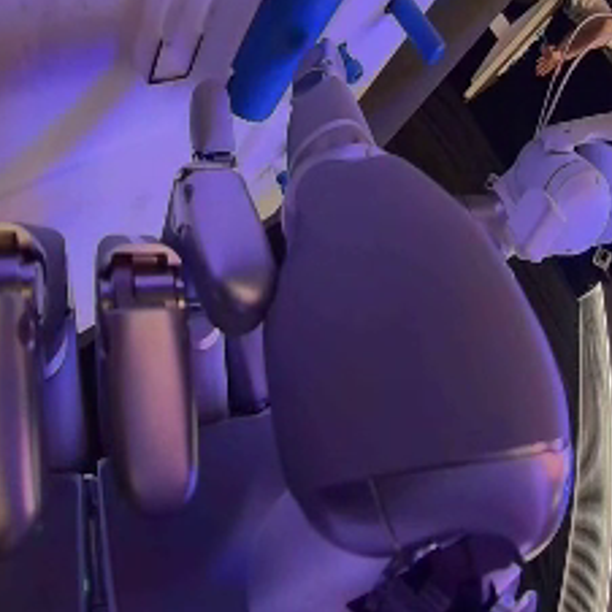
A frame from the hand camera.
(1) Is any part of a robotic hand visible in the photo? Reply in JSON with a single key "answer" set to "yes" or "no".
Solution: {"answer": "yes"}
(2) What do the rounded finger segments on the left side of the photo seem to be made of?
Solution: Metal or hard plastic
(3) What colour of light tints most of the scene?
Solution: Purple-blue
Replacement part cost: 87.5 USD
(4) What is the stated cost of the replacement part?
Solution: 87.5 USD
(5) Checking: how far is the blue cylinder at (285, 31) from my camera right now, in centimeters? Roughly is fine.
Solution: 11 centimetres
